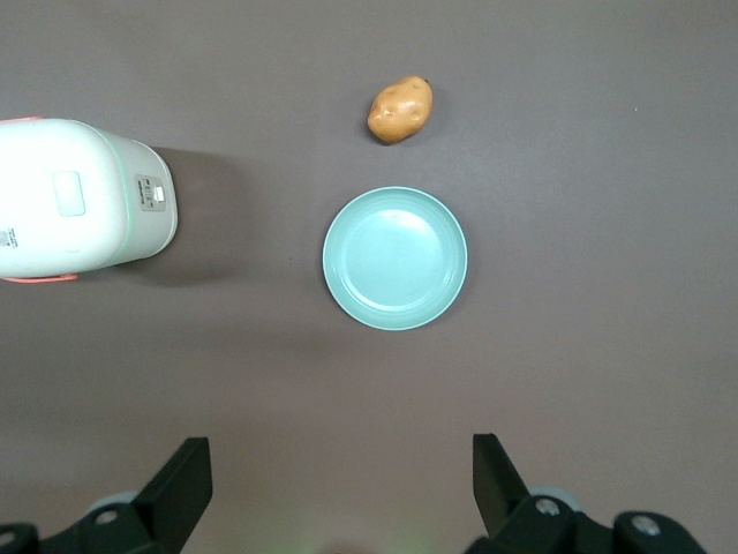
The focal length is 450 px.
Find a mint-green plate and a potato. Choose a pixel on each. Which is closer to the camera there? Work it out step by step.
Mint-green plate: at (396, 245), depth ~ 62.5 cm
Potato: at (400, 109), depth ~ 55.5 cm
Depths: 55.5 < 62.5
Closer to the camera: potato
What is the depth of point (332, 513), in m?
0.69
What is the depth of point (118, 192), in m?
0.47
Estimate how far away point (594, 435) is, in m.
0.67
